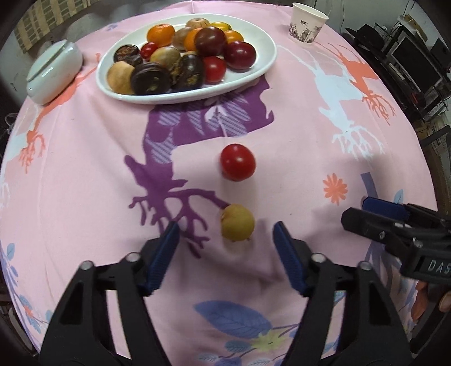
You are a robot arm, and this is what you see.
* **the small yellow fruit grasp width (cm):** 2.5
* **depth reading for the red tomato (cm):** 13.3
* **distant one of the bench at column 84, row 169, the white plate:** white plate
